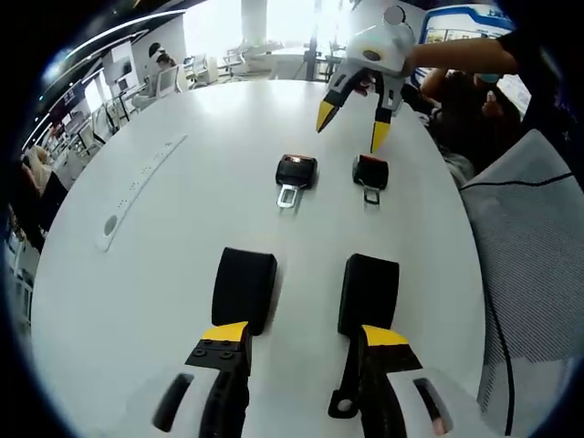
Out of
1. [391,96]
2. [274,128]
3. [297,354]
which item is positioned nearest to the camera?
[297,354]

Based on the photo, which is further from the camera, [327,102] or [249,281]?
[327,102]

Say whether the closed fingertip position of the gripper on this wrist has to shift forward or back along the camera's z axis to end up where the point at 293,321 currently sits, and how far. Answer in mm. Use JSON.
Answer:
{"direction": "forward", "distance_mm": 46}

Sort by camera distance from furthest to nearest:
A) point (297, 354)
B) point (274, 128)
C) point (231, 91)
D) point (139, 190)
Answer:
1. point (231, 91)
2. point (274, 128)
3. point (139, 190)
4. point (297, 354)

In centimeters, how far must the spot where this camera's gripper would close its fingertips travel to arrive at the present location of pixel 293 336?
5.3

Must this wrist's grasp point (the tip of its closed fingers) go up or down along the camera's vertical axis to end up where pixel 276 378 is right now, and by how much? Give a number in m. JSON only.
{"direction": "down", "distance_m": 0.068}

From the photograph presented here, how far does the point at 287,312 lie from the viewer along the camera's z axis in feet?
0.55

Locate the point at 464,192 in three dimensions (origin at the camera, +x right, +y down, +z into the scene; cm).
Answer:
(30.3, -7.6, 26.5)

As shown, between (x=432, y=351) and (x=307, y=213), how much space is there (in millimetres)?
217

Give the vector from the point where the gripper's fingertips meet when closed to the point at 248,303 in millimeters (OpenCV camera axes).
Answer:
(-47, -3, 28)

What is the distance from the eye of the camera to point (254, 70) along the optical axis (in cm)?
205.0

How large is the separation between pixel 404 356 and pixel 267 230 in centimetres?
17.5

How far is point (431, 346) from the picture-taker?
0.15 metres

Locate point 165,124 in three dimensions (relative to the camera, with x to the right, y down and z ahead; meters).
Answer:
(-0.360, -0.286, 0.353)

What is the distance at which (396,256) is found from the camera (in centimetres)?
20.0

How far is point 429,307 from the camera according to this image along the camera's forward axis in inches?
6.72

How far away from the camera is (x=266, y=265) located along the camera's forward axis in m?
0.16

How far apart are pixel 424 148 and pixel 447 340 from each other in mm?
365

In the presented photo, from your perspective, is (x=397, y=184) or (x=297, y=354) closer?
(x=297, y=354)

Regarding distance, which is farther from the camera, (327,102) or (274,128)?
(274,128)

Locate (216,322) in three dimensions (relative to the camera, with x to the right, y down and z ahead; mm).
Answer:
(-72, 74, 138)

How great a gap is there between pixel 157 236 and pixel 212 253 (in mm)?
86

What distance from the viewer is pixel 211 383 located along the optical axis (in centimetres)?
4.9

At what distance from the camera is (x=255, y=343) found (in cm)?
14.9

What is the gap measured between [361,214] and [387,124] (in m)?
0.14

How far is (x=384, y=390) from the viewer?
0.05m

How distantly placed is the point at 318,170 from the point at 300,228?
100 millimetres
